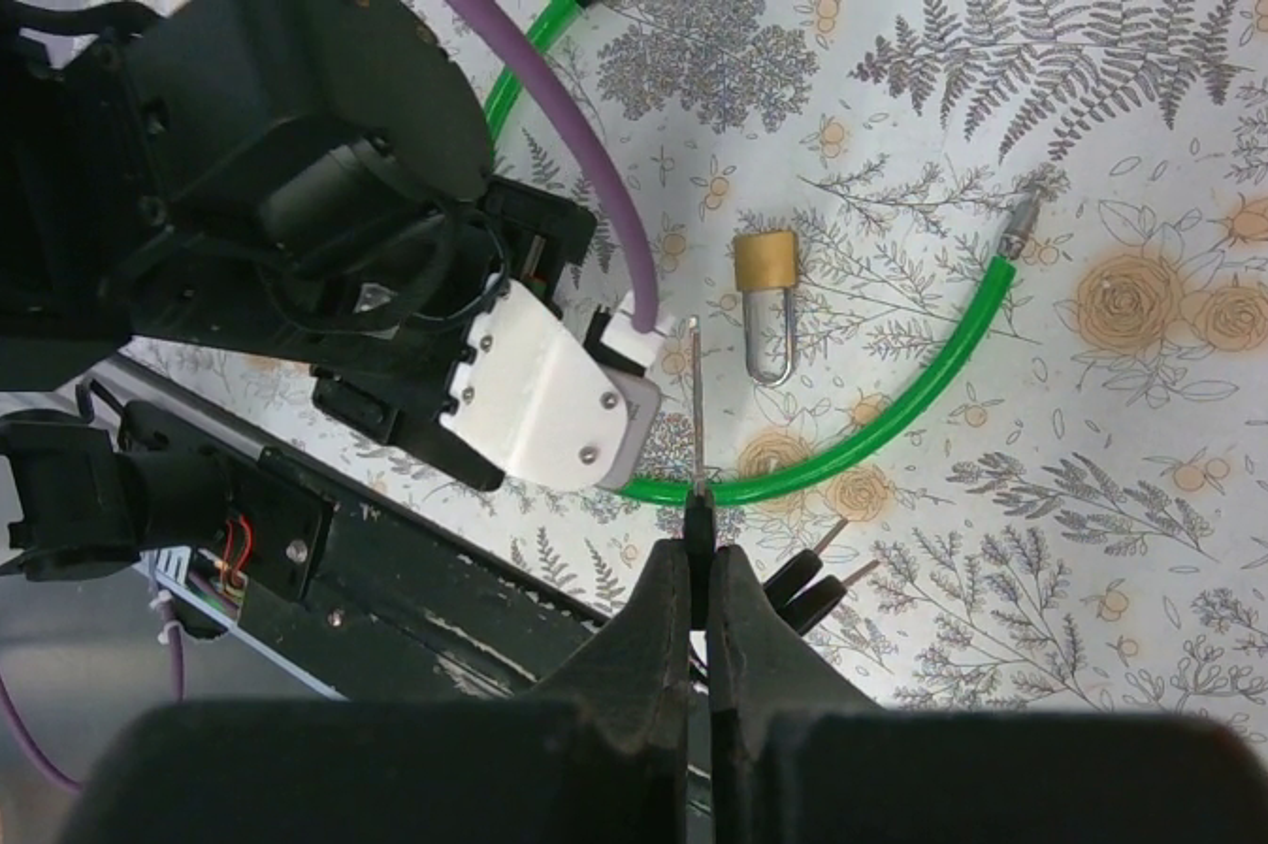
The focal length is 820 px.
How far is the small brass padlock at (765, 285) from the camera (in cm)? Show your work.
True size ≈ 7.3 cm
Edges: (765, 232), (765, 385)
Size in pixels = 385 − 232 = 153 px
Distance from the camera = focal length × true size / size in pixels = 820 × 7.3 / 153 = 39.1 cm
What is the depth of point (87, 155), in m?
0.194
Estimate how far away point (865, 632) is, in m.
0.389
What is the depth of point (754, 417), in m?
0.407
